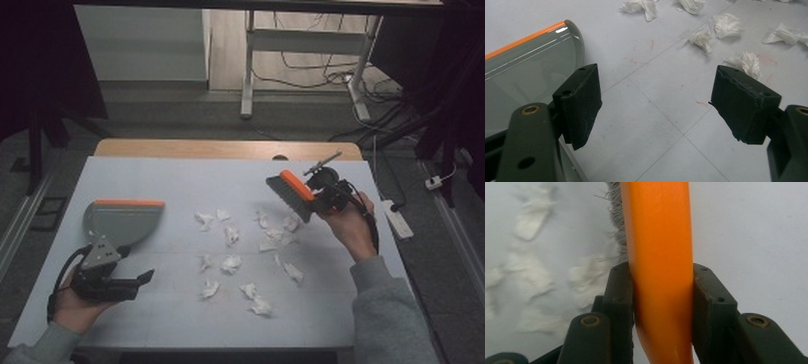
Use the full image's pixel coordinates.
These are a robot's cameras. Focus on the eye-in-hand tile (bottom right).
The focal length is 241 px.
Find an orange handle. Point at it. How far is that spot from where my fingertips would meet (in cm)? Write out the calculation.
Where the fingertips would meet: pixel (656, 283), depth ~ 11.2 cm
Orange handle: pixel (660, 248), depth ~ 8.3 cm
Ahead = object depth - fingertip depth = 8.3 - 11.2 = -2.9 cm
Right of the fingertips ~ -0.1 cm
Down from the fingertips ~ -1.4 cm
Distance = sqrt(ahead**2 + right**2 + down**2) = sqrt((-2.9)**2 + (-0.1)**2 + (-1.4)**2) = 3.2 cm
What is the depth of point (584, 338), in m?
0.06
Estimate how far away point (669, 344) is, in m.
0.09
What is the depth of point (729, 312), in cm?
7.4
